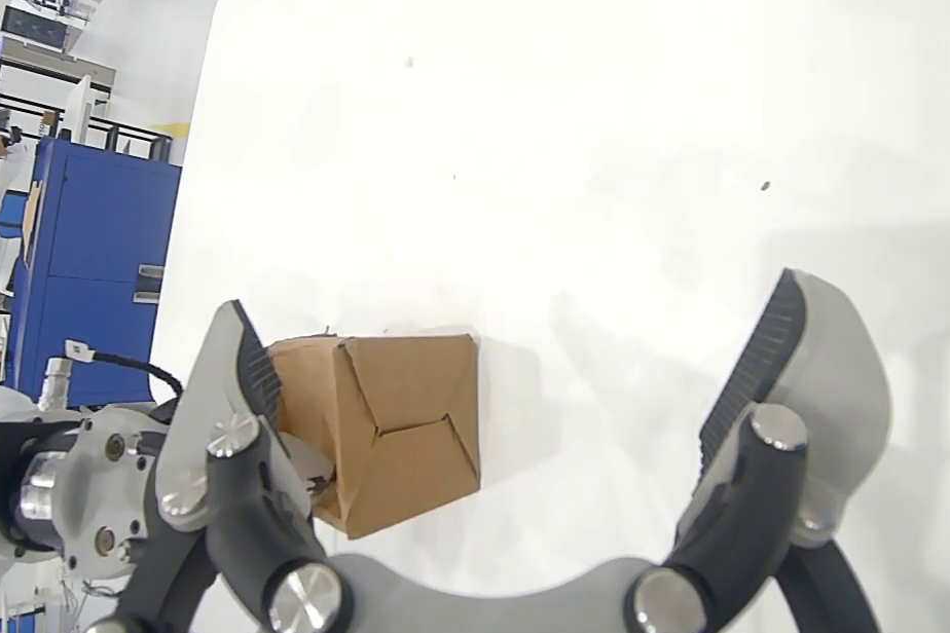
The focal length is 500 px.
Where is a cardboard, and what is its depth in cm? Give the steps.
Pixel: (388, 409)
Edges: (373, 338), (377, 530)
Span in the image = sqrt((377 - 373)**2 + (530 - 338)**2) = 192 px
Real span ~ 8.3 cm
Depth = focal length * real span / span in the image = 500 * 8.3 / 192 = 21.6 cm
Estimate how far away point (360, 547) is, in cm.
31.6
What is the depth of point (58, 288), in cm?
111.6
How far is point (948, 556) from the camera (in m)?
0.14
